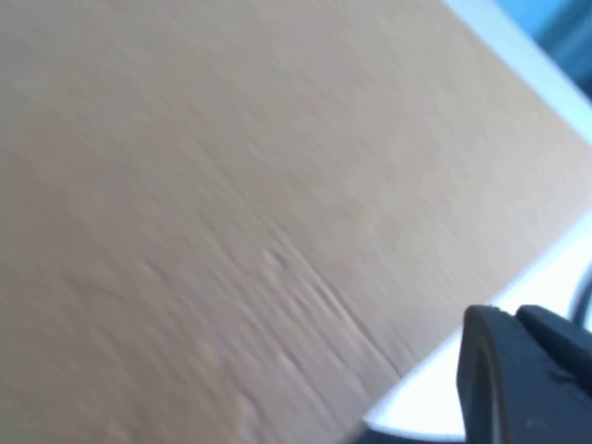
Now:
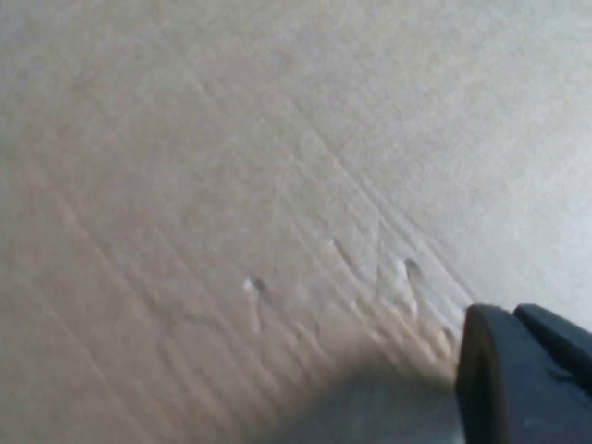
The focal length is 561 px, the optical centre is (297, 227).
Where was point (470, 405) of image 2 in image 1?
on the gripper
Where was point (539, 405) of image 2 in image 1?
on the gripper
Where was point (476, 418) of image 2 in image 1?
on the gripper
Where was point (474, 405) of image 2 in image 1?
on the gripper
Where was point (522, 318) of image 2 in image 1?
on the gripper
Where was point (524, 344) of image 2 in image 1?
on the gripper
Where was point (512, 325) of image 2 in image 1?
on the gripper
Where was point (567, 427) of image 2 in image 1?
on the gripper
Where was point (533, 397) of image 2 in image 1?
on the gripper
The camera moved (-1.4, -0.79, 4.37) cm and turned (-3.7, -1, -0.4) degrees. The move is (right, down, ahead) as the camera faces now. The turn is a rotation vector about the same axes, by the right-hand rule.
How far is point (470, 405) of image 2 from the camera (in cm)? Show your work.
Match in image 1: it moves with the camera, so can't triangulate
Estimated depth ≈ 10.8 cm
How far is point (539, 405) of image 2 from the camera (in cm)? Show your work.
Match in image 1: it moves with the camera, so can't triangulate
Estimated depth ≈ 7.9 cm
